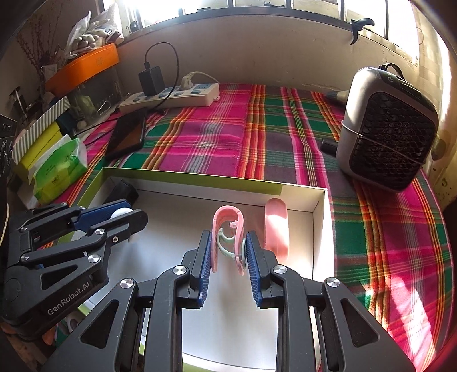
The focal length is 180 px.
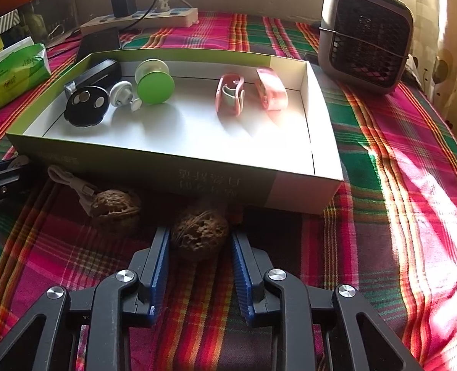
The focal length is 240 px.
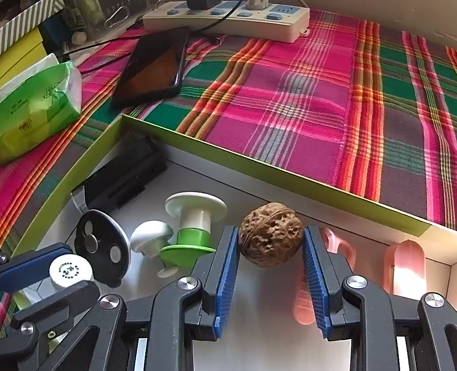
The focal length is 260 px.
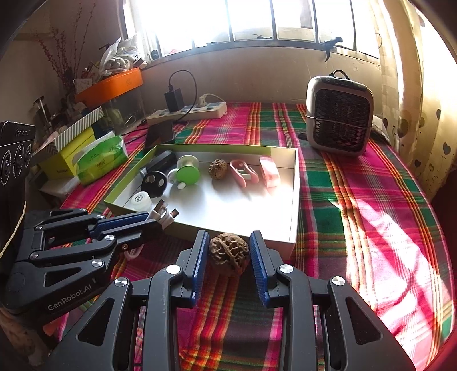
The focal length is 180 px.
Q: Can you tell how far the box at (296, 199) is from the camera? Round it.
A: ~7 in
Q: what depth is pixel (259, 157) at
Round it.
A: ~10 in
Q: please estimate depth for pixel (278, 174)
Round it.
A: ~8 in
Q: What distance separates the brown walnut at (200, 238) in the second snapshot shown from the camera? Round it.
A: ~4 in
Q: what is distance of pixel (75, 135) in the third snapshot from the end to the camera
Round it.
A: ~7 in
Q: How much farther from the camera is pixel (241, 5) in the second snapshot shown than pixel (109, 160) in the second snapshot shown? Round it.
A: ~12 in
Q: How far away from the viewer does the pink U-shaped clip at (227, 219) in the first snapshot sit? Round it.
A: ~5 in
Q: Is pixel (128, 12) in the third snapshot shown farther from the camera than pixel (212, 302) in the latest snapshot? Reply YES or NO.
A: YES
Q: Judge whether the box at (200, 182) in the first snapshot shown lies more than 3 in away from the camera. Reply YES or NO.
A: YES
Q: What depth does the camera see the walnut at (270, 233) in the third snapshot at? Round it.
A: ~4 in
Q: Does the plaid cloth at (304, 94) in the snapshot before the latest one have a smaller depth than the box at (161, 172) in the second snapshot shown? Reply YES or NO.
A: NO
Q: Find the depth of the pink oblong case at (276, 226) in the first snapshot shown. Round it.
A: ~5 in
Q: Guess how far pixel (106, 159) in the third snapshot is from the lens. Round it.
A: ~7 in
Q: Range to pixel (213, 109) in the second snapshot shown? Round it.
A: ~8 in
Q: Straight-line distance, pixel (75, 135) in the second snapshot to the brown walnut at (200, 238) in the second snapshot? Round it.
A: ~6 in
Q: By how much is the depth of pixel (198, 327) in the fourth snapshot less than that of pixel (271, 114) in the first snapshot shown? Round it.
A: 6 in
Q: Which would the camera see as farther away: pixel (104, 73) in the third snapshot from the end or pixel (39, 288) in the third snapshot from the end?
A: pixel (104, 73) in the third snapshot from the end
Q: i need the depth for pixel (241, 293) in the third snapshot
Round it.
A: ~5 in
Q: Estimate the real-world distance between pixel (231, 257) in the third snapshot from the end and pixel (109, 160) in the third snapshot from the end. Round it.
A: ~3 in
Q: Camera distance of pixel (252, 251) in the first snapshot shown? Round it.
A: ~4 in
